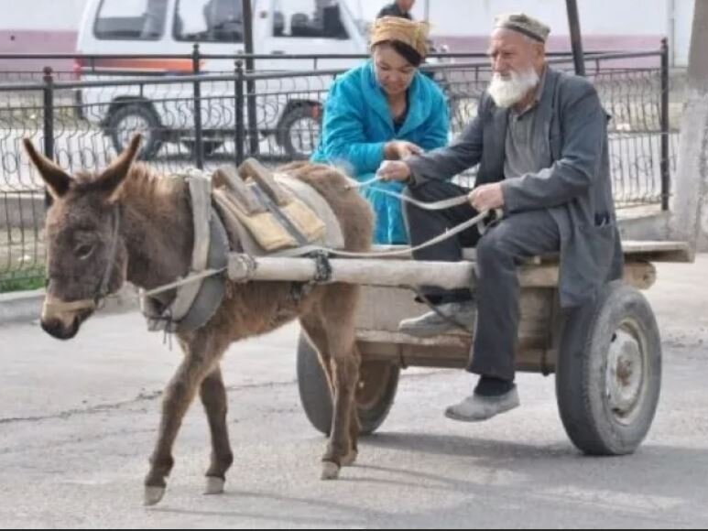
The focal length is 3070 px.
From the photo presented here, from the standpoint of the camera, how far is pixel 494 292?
11679 millimetres

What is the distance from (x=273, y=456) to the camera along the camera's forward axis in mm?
12440

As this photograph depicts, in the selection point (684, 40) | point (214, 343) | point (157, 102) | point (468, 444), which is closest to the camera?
point (214, 343)

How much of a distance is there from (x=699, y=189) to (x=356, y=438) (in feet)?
35.4

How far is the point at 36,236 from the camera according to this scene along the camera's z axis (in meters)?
20.0

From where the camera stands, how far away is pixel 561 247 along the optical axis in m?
11.9

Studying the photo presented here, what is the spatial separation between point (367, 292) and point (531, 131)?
977 mm

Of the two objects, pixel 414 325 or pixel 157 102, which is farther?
pixel 157 102

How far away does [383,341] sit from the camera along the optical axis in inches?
496

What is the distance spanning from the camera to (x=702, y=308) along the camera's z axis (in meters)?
19.2

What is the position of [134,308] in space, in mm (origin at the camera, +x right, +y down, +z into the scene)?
(-1348, 261, 18849)

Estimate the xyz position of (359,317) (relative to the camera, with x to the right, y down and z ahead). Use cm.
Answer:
(2, 21, 1250)

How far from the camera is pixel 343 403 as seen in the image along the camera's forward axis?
11958 millimetres

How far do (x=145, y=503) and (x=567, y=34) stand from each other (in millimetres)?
38254

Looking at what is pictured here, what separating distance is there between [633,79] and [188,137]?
151 inches

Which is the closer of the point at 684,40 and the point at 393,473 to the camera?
the point at 393,473

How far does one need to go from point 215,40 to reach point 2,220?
613 inches

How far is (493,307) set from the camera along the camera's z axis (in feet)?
38.3

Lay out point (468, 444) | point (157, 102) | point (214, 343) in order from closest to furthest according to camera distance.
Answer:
point (214, 343) < point (468, 444) < point (157, 102)

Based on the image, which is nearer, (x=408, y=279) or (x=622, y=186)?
(x=408, y=279)

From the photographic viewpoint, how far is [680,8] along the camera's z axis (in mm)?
48761

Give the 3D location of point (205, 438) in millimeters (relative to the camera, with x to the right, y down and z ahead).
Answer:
(-634, 738, 13141)

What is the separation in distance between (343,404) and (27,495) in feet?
4.61
